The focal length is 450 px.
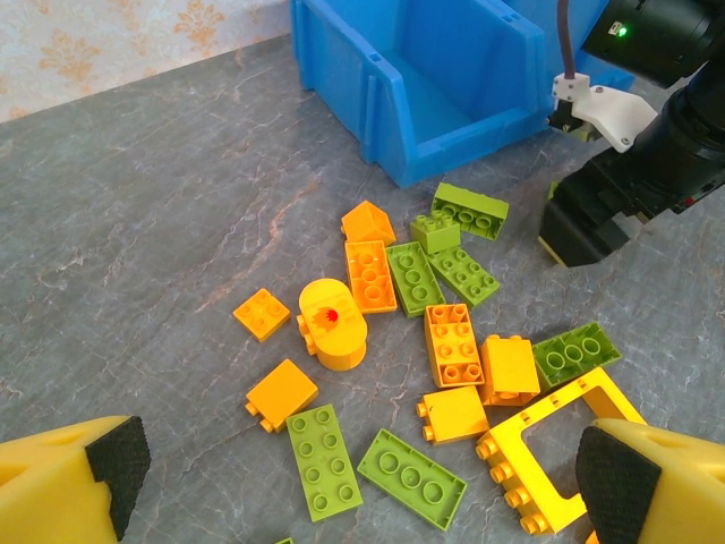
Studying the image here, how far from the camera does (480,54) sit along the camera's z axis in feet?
1.416

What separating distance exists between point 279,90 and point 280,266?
0.246 m

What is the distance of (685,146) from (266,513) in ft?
1.142

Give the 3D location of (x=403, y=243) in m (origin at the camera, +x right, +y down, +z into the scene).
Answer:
(0.042, -0.027, 0.397)

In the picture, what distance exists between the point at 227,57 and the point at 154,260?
303mm

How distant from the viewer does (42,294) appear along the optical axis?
13.84 inches

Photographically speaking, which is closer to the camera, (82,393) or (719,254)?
(82,393)

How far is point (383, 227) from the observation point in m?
0.385

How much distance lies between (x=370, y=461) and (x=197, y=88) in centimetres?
43.9

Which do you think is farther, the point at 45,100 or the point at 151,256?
the point at 45,100

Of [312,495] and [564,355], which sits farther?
[564,355]

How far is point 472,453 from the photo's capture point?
302mm

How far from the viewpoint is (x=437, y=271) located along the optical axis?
374 mm

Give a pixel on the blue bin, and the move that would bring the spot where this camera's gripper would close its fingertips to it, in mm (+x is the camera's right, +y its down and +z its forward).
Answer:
(453, 149), offset (87, -148, 314)

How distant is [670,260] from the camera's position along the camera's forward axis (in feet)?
1.317

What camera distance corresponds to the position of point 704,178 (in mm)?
290

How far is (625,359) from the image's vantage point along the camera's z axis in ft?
1.134

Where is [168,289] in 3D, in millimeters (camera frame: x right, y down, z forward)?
(-153, 13, 359)
